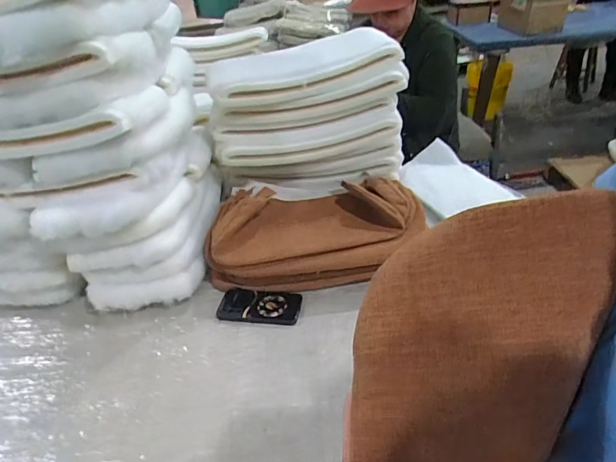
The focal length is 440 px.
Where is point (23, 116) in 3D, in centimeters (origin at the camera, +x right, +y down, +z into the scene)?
(-45.3, -18.3, 70.2)

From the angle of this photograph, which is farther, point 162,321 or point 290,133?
point 290,133

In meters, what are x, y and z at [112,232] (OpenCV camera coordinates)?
(-0.357, 0.002, 0.800)

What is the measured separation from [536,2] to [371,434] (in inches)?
95.82

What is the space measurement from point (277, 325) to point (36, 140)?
530 millimetres

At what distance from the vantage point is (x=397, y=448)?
25.6 centimetres

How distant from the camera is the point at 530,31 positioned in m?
2.17

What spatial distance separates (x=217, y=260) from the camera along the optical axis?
0.89m

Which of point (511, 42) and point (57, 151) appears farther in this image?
point (511, 42)

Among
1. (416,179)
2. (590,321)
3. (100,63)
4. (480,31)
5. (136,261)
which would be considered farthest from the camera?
(480,31)

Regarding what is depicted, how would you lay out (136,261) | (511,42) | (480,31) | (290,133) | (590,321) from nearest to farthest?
(590,321), (136,261), (290,133), (511,42), (480,31)

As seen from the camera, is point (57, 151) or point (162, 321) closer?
point (57, 151)

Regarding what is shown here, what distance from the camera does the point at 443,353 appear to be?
0.906ft

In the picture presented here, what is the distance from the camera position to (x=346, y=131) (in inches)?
42.62

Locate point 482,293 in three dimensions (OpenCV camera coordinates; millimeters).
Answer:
(112, 40, 279)

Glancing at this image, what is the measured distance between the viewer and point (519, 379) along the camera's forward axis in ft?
0.84

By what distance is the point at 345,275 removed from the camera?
0.90 m

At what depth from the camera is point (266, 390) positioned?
0.74 m

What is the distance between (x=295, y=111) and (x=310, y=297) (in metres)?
0.45

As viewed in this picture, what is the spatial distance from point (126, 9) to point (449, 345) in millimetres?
745

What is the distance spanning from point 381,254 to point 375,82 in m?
0.43

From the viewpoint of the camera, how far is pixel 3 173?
77.1 cm

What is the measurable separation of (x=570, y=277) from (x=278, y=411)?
0.56 meters
